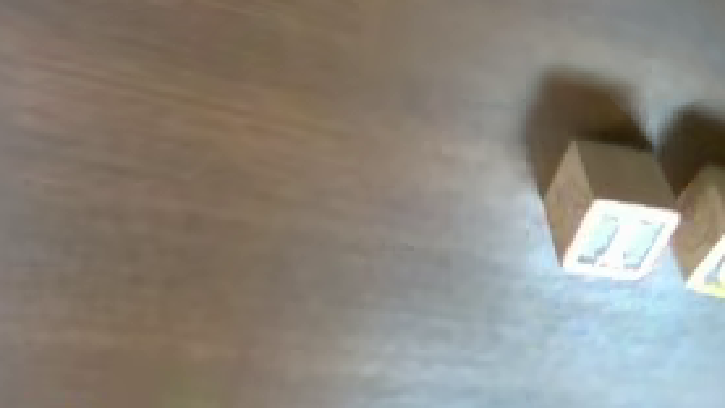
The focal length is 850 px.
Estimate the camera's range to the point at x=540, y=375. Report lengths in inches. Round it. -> Looks like 13 inches.
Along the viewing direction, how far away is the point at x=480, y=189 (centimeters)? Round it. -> 27 centimeters, roughly.
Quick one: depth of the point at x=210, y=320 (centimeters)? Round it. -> The camera is 31 centimeters from the point at x=210, y=320.
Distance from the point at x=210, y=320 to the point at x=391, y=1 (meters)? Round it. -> Best guess: 0.14 meters.
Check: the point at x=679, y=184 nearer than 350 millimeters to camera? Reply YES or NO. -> YES
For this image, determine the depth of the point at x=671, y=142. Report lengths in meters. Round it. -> I'd estimate 0.26 meters.
